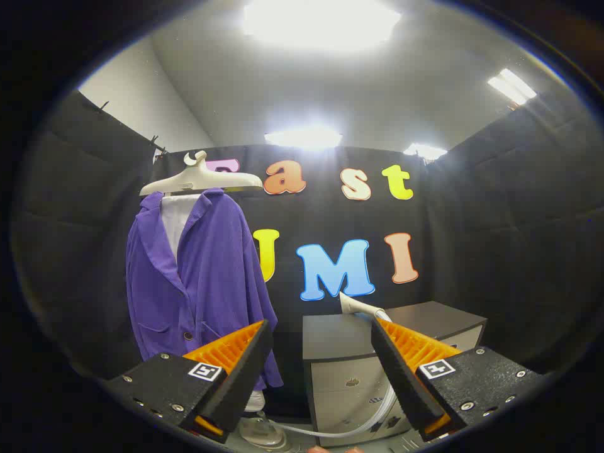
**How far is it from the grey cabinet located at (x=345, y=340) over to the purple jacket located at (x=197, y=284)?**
I get 37.9cm.

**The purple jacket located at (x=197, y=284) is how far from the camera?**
It's 38.8cm away.

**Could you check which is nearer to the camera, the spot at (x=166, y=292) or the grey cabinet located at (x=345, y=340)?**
The spot at (x=166, y=292) is in front.

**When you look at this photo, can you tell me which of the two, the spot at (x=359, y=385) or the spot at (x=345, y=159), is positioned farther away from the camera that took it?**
the spot at (x=345, y=159)

